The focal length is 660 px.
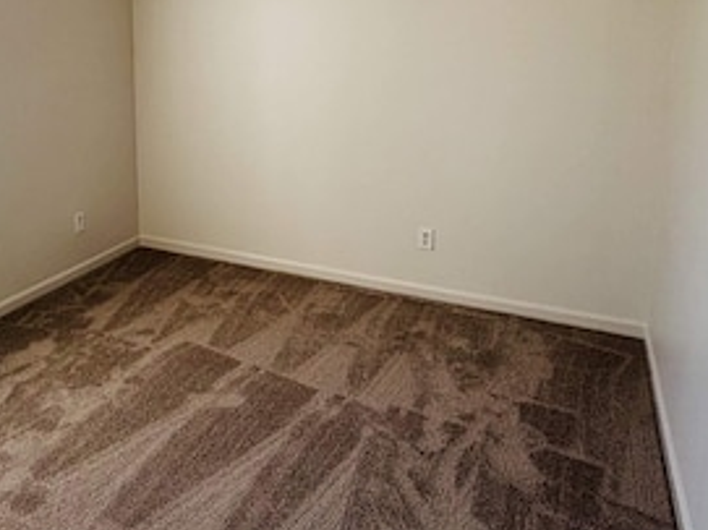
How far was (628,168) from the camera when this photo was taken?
3.52 m

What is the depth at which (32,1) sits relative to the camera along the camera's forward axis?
10.1ft

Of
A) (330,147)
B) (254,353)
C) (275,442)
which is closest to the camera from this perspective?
(275,442)

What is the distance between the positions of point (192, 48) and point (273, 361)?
2.05 metres

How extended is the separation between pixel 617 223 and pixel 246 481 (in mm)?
2227

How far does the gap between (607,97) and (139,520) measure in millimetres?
2766

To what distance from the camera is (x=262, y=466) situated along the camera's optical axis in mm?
2486

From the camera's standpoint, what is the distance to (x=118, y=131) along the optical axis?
4047 mm

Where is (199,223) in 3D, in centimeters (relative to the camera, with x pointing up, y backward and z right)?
(29, -433, -105)

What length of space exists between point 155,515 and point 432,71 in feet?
8.33

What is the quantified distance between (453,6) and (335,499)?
95.7 inches

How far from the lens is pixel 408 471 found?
256 centimetres

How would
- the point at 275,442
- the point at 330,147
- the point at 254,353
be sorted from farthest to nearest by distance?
the point at 330,147 > the point at 254,353 > the point at 275,442

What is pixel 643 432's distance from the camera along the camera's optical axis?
295 cm

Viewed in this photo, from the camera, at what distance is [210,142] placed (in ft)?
13.5

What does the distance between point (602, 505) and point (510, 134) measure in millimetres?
1786

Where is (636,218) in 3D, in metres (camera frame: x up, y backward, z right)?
(0.27, -3.58, 1.27)

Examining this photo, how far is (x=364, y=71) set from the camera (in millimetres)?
3699

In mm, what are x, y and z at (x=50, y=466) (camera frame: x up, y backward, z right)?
(-708, -2315, -1087)

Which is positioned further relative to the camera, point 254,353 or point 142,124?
point 142,124

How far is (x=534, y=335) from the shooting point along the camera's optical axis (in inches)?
144

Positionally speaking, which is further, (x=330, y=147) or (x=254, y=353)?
(x=330, y=147)

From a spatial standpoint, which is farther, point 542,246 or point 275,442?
point 542,246
